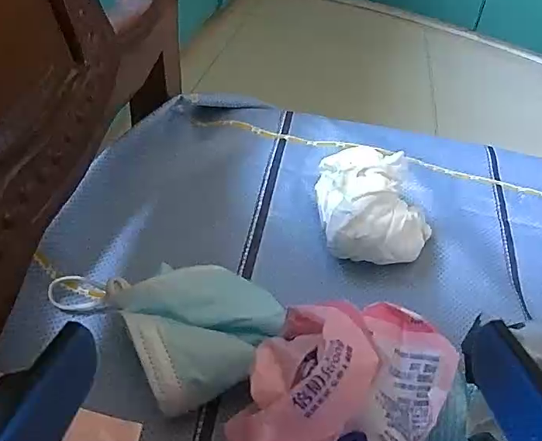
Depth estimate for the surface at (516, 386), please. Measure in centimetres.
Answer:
8.5 cm
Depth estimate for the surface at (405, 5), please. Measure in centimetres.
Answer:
152.9 cm
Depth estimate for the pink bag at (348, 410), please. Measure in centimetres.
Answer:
13.5 cm
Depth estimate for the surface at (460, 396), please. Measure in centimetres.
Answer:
17.1 cm
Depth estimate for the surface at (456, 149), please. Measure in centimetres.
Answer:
34.7 cm
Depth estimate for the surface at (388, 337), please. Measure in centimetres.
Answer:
16.2 cm
